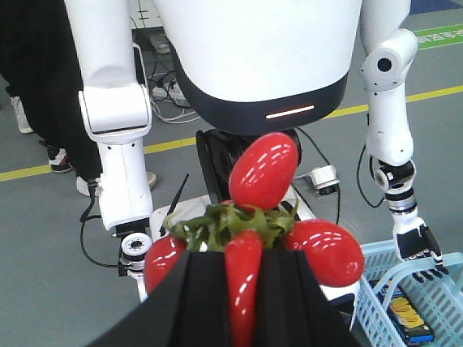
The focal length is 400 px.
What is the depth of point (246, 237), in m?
0.124
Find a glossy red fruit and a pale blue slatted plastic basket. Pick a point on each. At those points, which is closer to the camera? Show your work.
Glossy red fruit: pixel (332, 251), depth ~ 14.6 cm
Pale blue slatted plastic basket: pixel (460, 330), depth ~ 96.2 cm
Comparison: 14.6 < 96.2
Closer: glossy red fruit
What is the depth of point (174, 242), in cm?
16.2
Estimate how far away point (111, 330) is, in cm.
8.1
